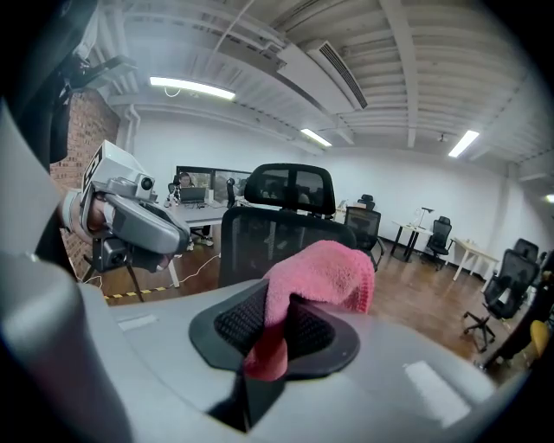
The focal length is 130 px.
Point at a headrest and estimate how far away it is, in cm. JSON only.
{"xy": [283, 185], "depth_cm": 45.7}
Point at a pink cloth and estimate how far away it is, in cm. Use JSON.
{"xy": [331, 272], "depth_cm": 9.4}
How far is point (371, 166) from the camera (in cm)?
319.7
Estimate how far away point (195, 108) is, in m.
1.767
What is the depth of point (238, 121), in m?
2.468
